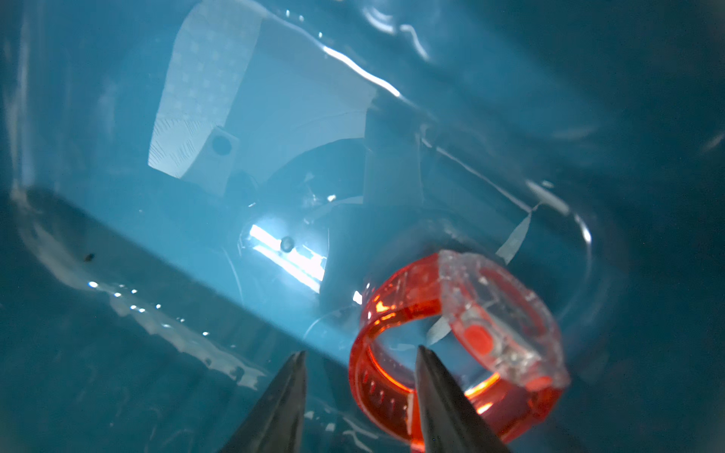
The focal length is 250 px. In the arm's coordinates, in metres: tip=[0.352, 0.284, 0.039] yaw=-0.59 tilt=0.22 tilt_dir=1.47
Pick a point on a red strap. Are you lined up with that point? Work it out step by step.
Red strap: pixel (377, 305)
Where the gripper would land: (360, 367)
Error right in the image: about 0.005 m
Error up in the image: about 0.024 m
Image right, in the arm's axes = (cos(yaw), sin(yaw)) = (cos(-0.59), sin(-0.59)) = (0.831, -0.556)
Image up, in the arm's axes = (-sin(yaw), cos(yaw)) = (0.556, 0.831)
Move = error right * image right + error up * image up = 0.005 * (0.831, -0.556) + 0.024 * (0.556, 0.831) = (0.017, 0.017) m
Target = tip + move = (0.352, 0.284) + (0.017, 0.017) = (0.369, 0.301) m
Distance to move = sqrt(0.017^2 + 0.017^2) = 0.024 m
Lined up (within 0.02 m)? 0.024 >= 0.02, so no
